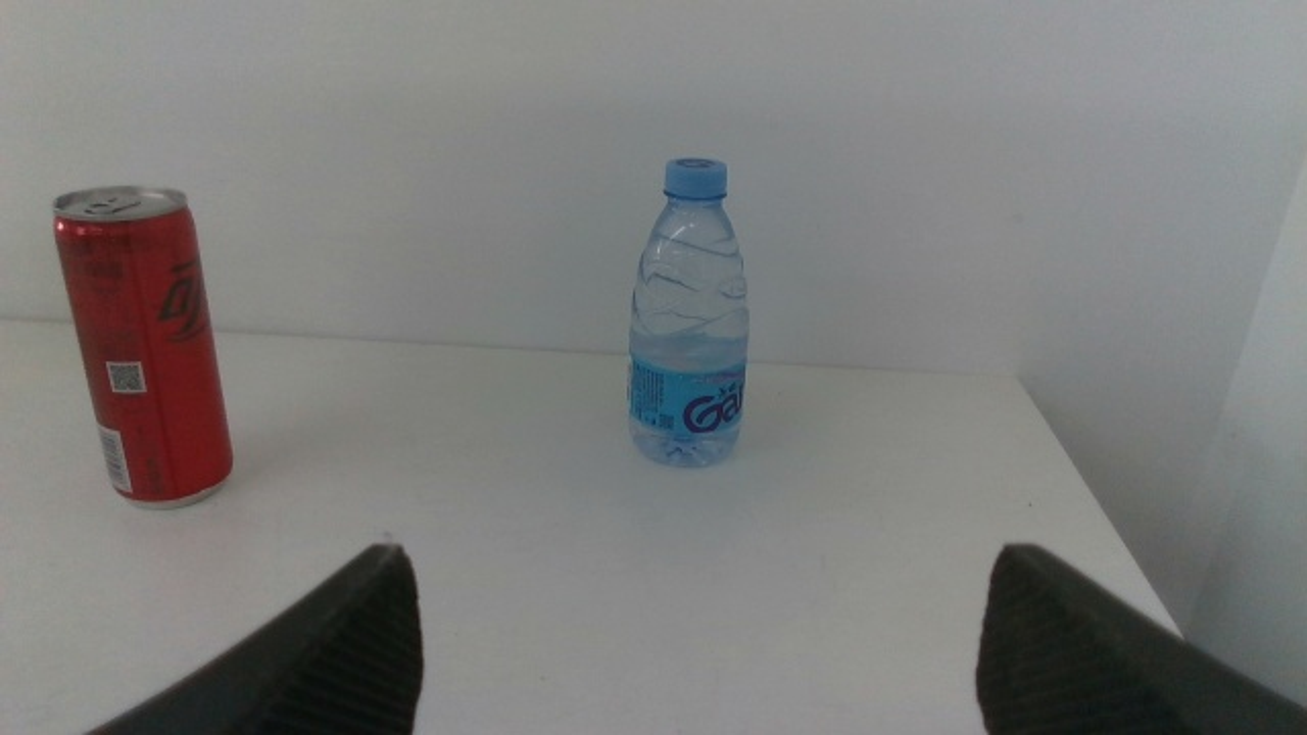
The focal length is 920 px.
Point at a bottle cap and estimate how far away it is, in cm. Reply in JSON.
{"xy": [697, 174], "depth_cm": 46.7}
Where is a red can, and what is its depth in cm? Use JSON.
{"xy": [125, 227], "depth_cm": 40.4}
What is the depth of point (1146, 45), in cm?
54.8
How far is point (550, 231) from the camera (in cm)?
61.9
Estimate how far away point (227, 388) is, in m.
0.587
